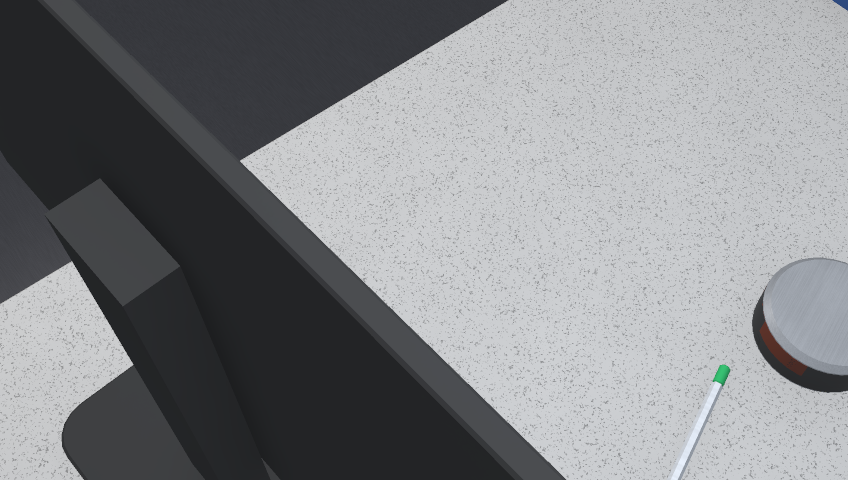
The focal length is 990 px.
* **farther object (pixel column 191, row 464 | pixel column 498, row 20):** Pixel column 498, row 20.
* **farther from lens, pixel column 1, row 26 or pixel column 205, row 476:** Pixel column 205, row 476.
* **pixel column 459, row 381 or pixel column 624, row 26 nearer camera:** Pixel column 459, row 381.
* **pixel column 796, row 303 depth:** 24.8 inches.
* **straight-line distance pixel column 498, row 20 to pixel column 1, row 26:** 20.3 inches.
* **point-to-point distance pixel column 205, row 476–pixel column 796, row 303:** 15.0 inches.
